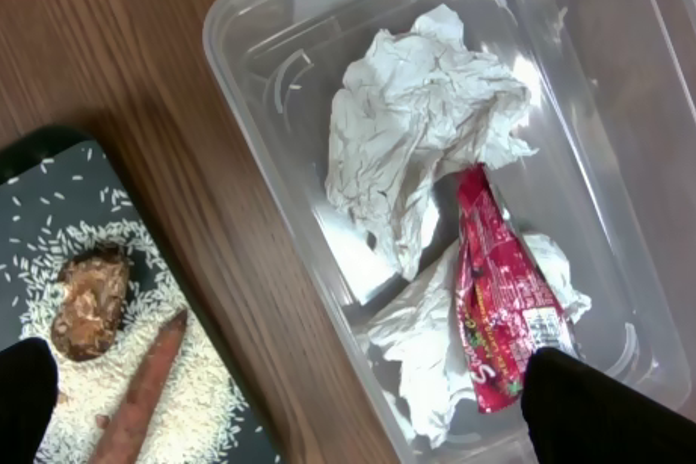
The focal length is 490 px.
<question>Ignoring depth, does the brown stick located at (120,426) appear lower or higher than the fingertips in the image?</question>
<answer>lower</answer>
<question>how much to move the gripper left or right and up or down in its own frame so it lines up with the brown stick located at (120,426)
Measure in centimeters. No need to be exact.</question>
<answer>10 centimeters left, then 18 centimeters down</answer>
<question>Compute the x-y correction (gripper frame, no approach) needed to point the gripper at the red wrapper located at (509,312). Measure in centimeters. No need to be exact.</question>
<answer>12 centimeters right, then 11 centimeters down</answer>
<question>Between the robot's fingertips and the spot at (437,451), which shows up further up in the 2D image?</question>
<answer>the robot's fingertips</answer>
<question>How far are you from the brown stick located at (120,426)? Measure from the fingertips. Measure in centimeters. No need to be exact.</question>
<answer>24 centimeters</answer>
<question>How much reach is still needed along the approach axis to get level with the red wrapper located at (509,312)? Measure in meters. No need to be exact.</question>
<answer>0.15 meters</answer>
